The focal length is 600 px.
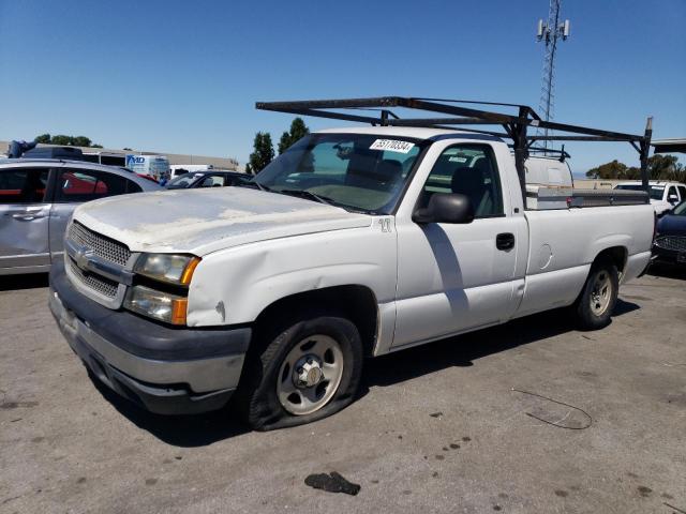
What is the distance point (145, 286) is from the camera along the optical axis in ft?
10.2

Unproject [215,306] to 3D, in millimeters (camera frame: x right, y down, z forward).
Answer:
(-646, 254, 3027)

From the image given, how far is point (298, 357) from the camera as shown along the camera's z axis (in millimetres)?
3570

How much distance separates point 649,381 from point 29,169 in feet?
22.2

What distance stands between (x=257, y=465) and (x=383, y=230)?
157cm

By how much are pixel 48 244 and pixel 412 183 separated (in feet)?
15.7

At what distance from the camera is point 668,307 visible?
777 centimetres

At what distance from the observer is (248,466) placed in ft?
10.4

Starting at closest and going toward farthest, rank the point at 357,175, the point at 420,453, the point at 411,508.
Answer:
the point at 411,508 → the point at 420,453 → the point at 357,175

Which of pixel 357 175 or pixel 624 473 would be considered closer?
pixel 624 473

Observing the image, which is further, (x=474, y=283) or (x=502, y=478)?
(x=474, y=283)

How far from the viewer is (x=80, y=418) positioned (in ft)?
11.9

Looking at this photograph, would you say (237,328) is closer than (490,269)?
Yes

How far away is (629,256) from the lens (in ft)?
20.5

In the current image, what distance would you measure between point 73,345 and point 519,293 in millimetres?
3306

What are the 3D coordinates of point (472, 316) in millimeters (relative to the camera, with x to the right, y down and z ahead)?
(972, 448, 4480)

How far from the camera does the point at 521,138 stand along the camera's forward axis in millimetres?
5082

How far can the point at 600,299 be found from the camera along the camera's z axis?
6.25 metres

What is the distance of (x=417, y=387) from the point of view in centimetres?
441

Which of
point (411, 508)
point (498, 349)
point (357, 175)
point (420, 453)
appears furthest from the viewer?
point (498, 349)

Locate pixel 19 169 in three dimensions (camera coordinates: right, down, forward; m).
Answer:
(-3.70, -1.00, 6.82)

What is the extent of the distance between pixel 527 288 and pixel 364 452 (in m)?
2.24

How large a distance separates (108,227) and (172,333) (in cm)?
88
